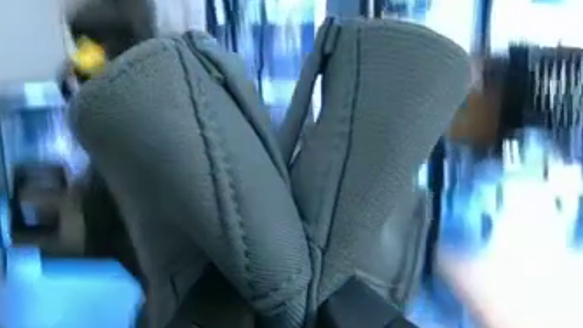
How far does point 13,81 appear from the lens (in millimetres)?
2793

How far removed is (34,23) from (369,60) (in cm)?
303.6

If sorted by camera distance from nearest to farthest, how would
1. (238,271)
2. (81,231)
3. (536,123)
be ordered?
1. (238,271)
2. (81,231)
3. (536,123)

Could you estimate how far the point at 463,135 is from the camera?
2.325m

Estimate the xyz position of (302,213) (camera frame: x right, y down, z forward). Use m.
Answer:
(0.002, 0.008, 0.091)

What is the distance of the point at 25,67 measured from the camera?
278.4 centimetres

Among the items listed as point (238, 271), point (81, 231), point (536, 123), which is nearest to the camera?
point (238, 271)

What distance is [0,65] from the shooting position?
277.1 centimetres

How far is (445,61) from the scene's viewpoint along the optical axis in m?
0.096

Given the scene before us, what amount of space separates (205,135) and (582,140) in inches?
95.97

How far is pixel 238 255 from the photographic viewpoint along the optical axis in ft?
0.268

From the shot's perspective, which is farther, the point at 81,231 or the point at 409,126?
the point at 81,231

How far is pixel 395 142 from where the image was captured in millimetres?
92

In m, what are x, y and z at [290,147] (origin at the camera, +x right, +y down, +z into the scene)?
(0.000, -0.003, 0.093)

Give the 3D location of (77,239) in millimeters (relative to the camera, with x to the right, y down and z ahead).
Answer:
(-135, 48, 344)

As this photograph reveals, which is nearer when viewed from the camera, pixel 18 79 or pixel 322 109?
pixel 322 109

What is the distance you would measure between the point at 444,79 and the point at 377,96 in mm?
11

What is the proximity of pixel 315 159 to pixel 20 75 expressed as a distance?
3080mm

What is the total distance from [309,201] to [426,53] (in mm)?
31

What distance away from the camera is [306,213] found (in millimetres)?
90

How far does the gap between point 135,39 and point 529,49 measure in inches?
82.57

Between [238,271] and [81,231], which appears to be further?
[81,231]

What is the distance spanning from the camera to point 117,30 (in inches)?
14.48
